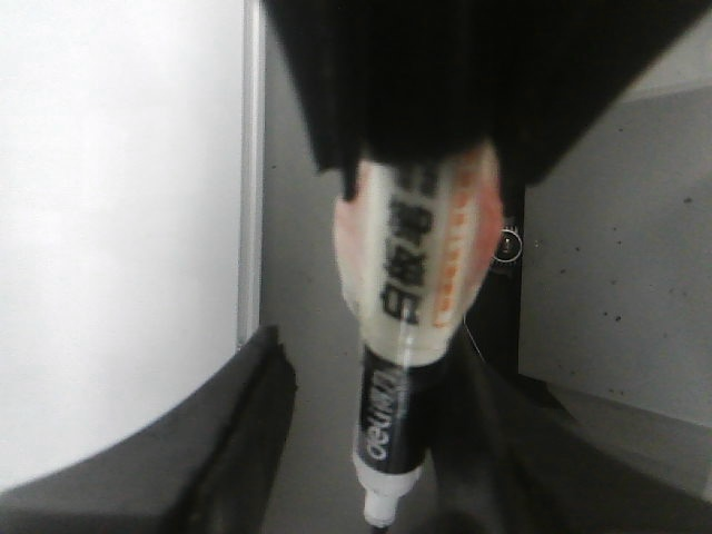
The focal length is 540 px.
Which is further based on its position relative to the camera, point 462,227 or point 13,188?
point 13,188

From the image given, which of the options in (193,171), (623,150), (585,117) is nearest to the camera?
(585,117)

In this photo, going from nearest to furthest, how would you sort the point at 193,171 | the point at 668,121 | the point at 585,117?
1. the point at 585,117
2. the point at 193,171
3. the point at 668,121

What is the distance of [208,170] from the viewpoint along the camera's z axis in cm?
33.0

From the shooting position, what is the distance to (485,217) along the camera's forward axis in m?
0.085

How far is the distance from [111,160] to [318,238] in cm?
75.7

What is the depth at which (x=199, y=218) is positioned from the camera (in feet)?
1.071

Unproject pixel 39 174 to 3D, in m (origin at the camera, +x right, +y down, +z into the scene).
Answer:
(-0.146, -0.031, 0.254)

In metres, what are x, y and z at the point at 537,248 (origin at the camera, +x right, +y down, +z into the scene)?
(0.254, 0.009, 0.768)

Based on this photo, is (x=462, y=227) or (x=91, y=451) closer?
(x=462, y=227)

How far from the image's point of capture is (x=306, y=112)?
76 millimetres

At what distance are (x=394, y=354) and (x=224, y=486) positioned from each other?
34 mm

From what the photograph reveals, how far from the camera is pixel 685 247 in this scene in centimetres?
50.1

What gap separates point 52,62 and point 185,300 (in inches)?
5.53

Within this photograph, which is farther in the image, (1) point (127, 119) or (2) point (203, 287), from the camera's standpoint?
(2) point (203, 287)

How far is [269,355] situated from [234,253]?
0.785 feet

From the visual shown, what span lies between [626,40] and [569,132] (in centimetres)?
1.4

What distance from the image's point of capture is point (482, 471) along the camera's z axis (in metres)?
0.086

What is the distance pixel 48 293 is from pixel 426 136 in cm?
24.5

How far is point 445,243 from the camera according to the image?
0.273 ft

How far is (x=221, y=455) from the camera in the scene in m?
0.081

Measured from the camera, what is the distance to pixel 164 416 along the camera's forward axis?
9.3cm

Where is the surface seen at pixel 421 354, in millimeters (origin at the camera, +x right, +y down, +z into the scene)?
(11, 19, 93)
